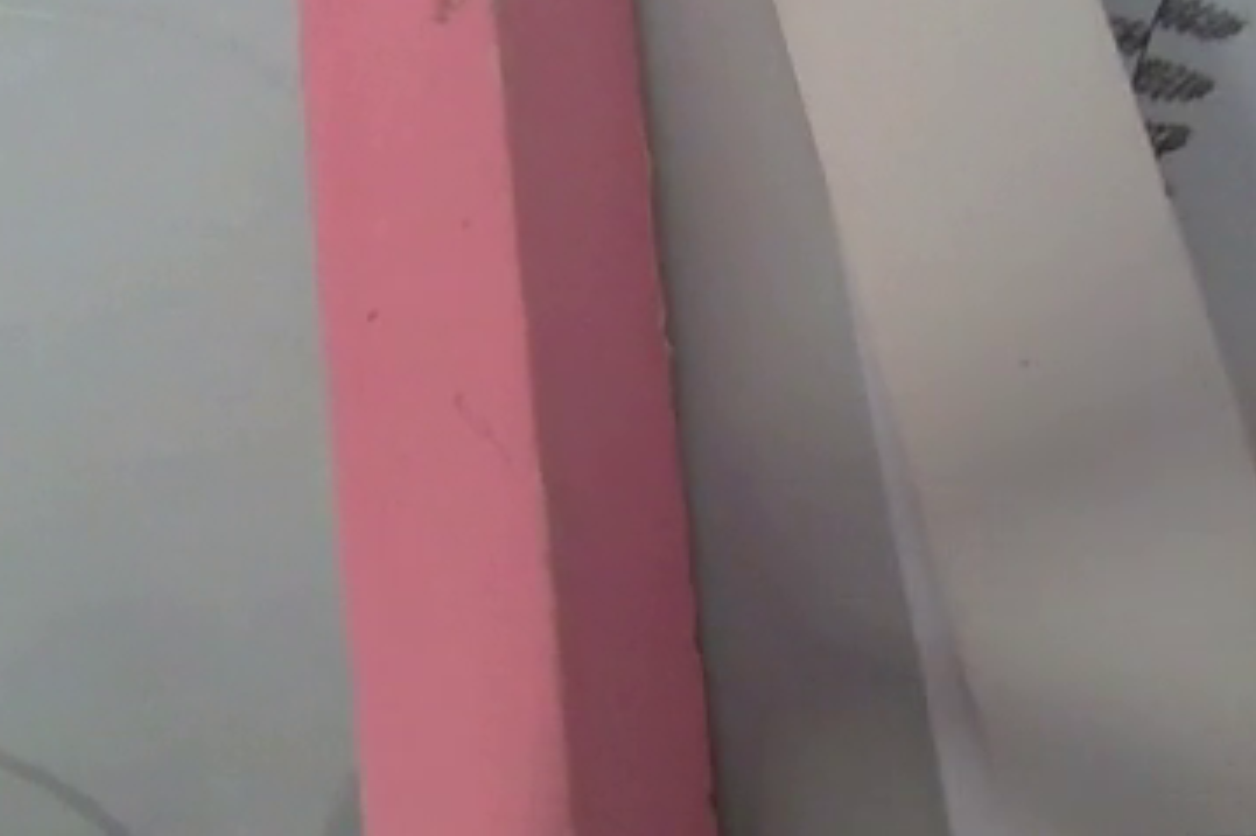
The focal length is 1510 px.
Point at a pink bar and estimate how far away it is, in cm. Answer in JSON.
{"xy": [477, 134], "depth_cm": 11.6}
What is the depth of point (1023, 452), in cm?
11.7
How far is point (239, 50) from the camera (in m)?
0.163
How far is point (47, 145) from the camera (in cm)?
17.9
